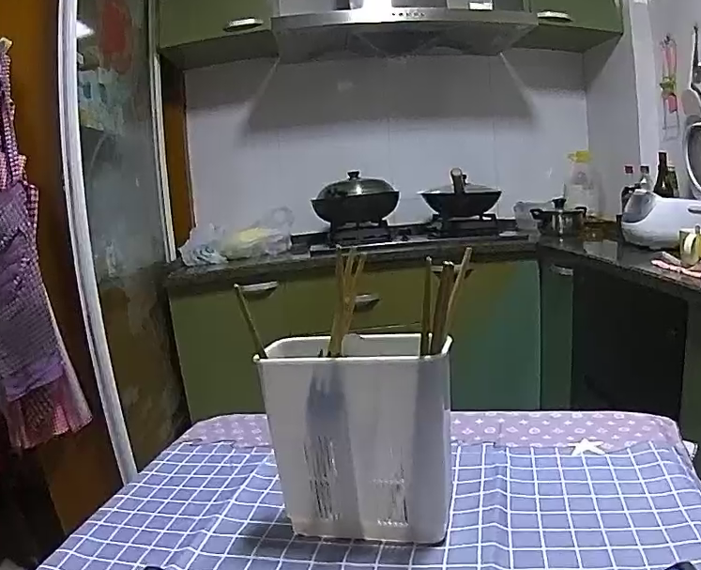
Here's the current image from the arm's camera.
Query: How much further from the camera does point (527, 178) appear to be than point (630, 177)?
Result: Looks like 0.35m.
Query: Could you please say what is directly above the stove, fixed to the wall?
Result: A metal range hood is above the stove.
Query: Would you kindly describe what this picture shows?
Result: A white container holding chopsticks stands on a checked tablecloth, with green cabinets, a stove and two covered pans behind it.
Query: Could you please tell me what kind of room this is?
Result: A kitchen
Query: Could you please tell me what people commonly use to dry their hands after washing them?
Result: A towel
